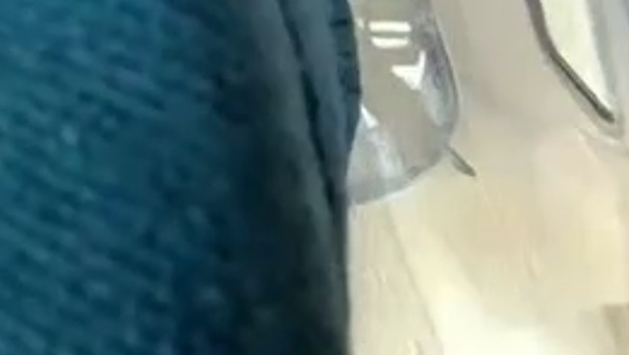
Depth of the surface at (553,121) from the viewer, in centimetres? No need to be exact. 26 centimetres.
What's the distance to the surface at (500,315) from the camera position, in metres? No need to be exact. 0.28 metres.
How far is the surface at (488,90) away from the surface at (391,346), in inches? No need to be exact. 4 inches.
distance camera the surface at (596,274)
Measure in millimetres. 275 millimetres.
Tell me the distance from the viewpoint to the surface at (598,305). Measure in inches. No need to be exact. 11 inches.
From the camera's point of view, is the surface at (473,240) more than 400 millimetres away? No.
